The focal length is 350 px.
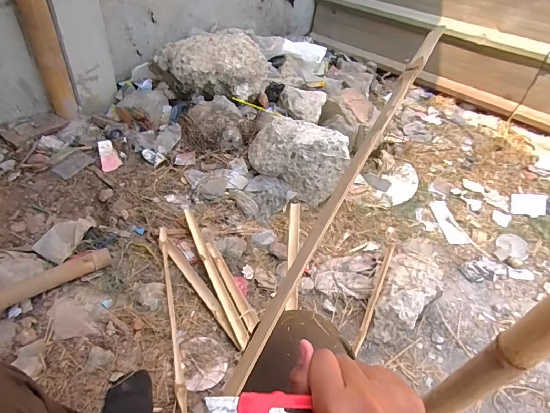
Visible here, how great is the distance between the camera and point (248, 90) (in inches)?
54.25

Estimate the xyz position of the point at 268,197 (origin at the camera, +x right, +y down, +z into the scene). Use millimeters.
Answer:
(-25, -29, 1182)

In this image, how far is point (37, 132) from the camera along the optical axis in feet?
4.045

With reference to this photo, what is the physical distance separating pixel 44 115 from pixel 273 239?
102.1 centimetres

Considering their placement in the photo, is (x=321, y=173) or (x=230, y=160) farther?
(x=230, y=160)

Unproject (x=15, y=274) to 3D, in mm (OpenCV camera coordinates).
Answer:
(-675, 177, 863)

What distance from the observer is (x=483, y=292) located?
1.099m

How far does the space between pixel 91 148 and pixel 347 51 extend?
1493 millimetres

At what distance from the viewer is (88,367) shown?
2.472 ft

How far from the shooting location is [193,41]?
136.0cm

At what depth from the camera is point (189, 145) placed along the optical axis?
1.319 metres

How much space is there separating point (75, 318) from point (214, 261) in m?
0.375

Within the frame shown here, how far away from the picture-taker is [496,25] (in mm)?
1572

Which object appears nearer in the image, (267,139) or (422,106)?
(267,139)

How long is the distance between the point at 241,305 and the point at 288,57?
1248 millimetres

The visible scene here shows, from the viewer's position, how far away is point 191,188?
1.201m

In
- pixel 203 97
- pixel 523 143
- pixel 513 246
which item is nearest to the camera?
pixel 513 246

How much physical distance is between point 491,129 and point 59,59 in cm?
176.1

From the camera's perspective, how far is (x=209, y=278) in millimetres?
955

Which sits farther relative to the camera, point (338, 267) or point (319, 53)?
point (319, 53)

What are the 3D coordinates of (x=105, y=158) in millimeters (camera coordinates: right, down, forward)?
(-613, -172, 1225)

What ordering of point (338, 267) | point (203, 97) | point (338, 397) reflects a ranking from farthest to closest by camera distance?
1. point (203, 97)
2. point (338, 267)
3. point (338, 397)

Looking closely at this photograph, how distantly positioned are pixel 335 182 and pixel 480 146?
2.566 ft
